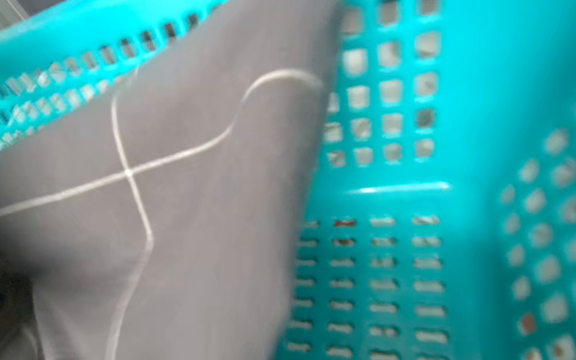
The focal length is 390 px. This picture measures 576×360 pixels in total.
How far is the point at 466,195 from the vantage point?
7.13 inches

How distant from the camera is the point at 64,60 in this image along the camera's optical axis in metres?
0.161

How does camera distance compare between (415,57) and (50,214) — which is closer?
(50,214)

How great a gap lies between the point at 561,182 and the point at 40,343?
0.589ft

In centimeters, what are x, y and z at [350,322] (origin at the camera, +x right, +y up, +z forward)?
(2.4, -5.4, 16.3)

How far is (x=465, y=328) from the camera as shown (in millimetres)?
155

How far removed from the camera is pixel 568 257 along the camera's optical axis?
5.52 inches

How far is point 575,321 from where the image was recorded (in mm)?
134

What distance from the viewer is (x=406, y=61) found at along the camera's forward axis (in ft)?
0.508

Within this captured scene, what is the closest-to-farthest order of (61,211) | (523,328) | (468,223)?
(61,211) → (523,328) → (468,223)

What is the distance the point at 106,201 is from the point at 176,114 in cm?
3.7

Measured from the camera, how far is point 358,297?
0.168 metres

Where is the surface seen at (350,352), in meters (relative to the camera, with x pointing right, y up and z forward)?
(0.023, -0.063, 0.158)

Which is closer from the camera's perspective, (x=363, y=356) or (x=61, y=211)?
(x=61, y=211)

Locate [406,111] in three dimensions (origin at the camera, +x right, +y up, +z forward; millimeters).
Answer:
(41, 23, 171)

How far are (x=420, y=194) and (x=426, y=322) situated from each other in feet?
0.168

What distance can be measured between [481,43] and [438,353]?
9.6 cm

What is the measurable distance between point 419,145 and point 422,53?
38 mm

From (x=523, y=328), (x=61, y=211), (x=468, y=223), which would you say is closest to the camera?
(x=61, y=211)

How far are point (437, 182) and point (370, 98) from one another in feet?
0.152

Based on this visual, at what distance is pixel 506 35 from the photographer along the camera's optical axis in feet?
0.480

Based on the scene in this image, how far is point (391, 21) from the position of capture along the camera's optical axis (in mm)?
151

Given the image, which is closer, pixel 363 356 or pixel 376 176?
pixel 363 356
